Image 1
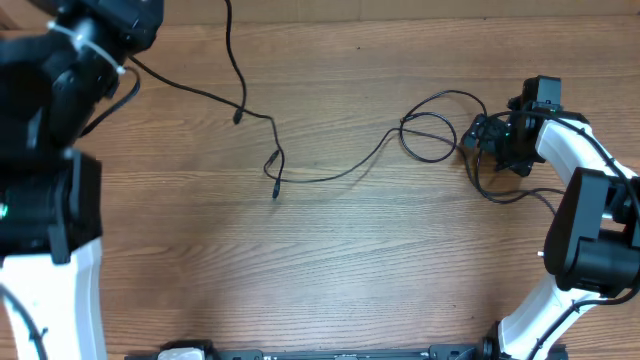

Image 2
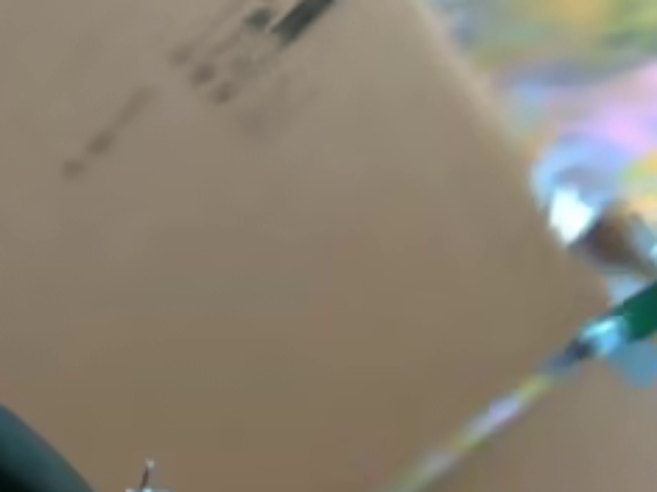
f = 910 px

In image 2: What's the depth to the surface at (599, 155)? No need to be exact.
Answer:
1.19 metres.
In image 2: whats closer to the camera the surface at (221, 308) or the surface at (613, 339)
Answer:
The surface at (221, 308).
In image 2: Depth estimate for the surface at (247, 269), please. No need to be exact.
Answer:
0.71 metres.
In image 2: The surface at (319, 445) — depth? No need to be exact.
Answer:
0.94 metres.
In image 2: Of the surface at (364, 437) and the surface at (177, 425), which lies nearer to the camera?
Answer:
The surface at (177, 425).
